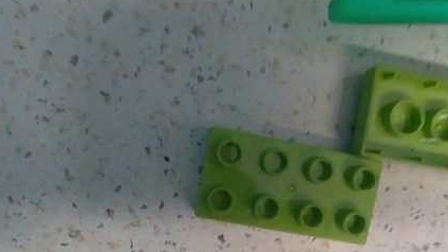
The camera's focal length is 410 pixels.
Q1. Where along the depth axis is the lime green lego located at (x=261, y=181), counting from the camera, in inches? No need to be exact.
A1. 6

